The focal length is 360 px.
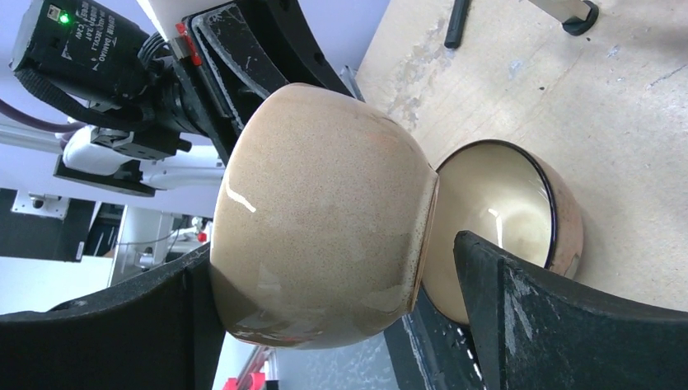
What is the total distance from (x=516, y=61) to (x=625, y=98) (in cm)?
11.1

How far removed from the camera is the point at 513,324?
0.310 feet

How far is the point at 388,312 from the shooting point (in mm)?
116

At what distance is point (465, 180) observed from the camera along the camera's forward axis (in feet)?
0.933

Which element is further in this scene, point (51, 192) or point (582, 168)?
point (51, 192)

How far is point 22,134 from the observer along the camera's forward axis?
0.711 metres

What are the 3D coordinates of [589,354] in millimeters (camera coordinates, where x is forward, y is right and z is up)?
(65, 46, -30)

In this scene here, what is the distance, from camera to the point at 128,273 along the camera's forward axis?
3.757 ft

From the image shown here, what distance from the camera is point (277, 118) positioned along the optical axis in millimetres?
112

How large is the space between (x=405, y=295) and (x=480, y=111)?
28.5 centimetres

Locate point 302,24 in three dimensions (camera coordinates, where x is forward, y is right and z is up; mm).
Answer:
(195, -22, 92)

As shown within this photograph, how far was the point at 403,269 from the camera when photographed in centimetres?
11.1

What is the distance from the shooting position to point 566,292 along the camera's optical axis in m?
0.082

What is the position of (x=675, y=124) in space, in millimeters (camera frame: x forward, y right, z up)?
(201, 193, 41)

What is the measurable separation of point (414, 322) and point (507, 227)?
0.149 metres

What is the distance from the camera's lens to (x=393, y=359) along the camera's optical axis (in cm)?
39.2

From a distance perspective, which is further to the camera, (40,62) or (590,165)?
(590,165)

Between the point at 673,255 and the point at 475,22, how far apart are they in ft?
0.957

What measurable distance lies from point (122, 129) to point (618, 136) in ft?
1.116

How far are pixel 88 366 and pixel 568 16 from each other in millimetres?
332

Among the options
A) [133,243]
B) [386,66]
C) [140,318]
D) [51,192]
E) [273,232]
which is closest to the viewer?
[140,318]

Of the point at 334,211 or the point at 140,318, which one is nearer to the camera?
the point at 140,318

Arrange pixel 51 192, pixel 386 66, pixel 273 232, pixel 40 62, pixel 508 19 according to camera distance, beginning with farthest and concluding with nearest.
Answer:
pixel 51 192 > pixel 386 66 > pixel 508 19 > pixel 40 62 > pixel 273 232
